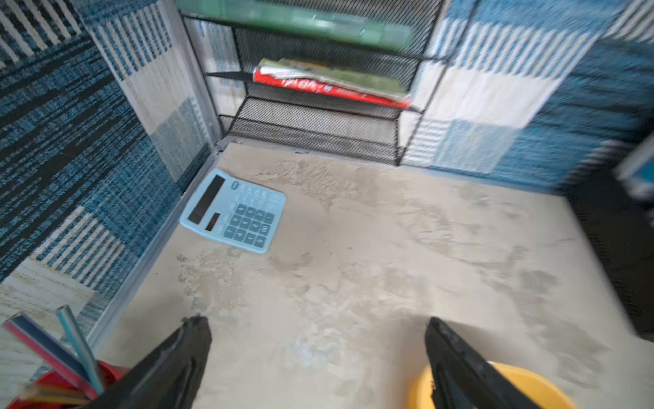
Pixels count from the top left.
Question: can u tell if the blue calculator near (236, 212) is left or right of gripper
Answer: left

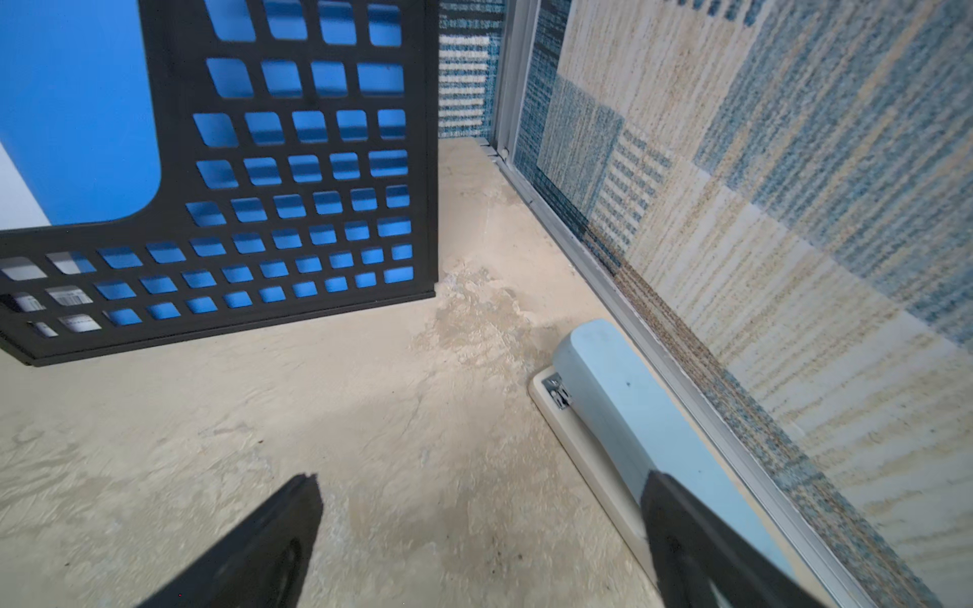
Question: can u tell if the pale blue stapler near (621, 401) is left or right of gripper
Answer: right

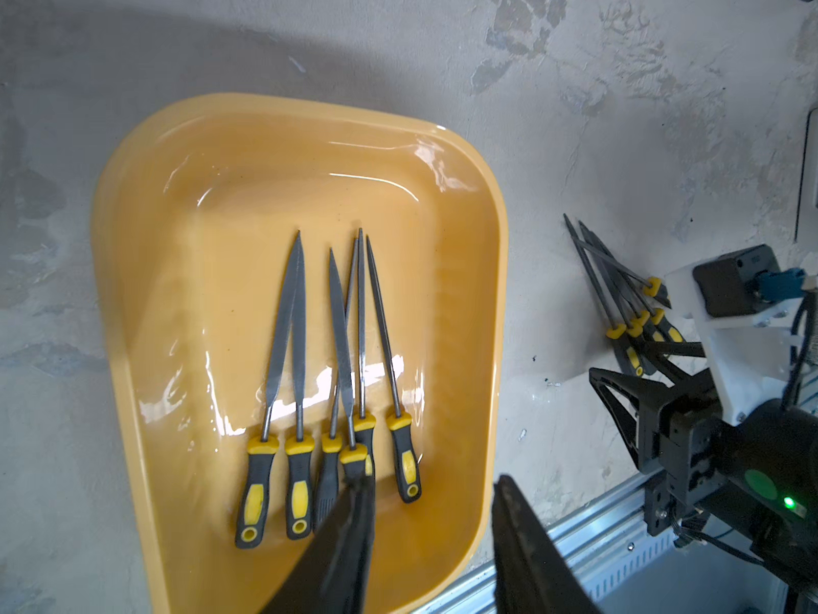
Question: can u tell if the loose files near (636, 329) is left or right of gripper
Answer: right

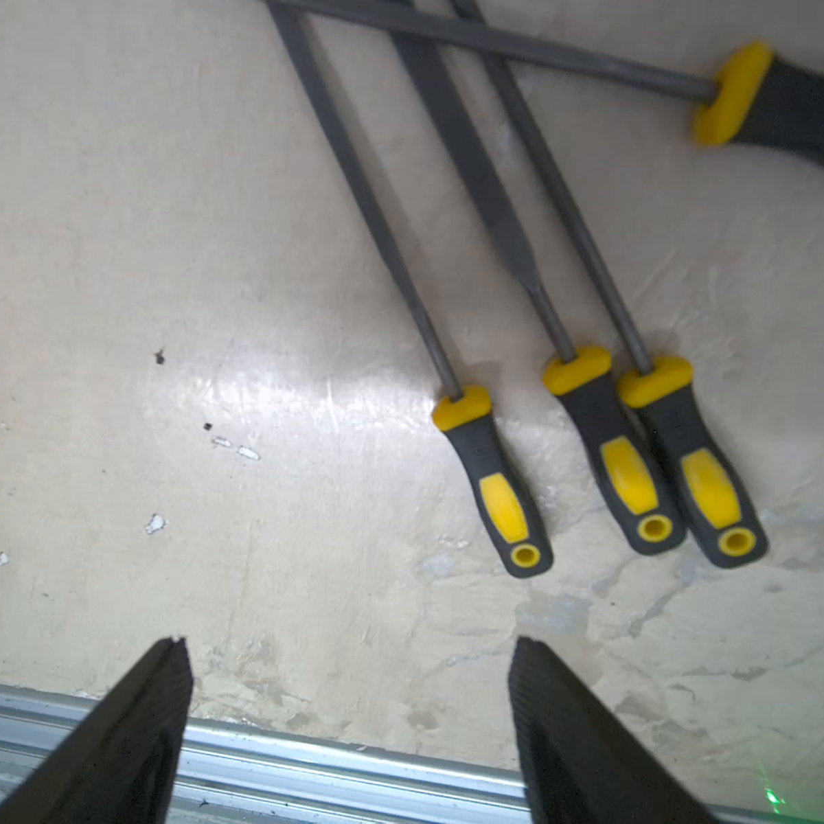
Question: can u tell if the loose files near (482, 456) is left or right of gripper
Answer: right

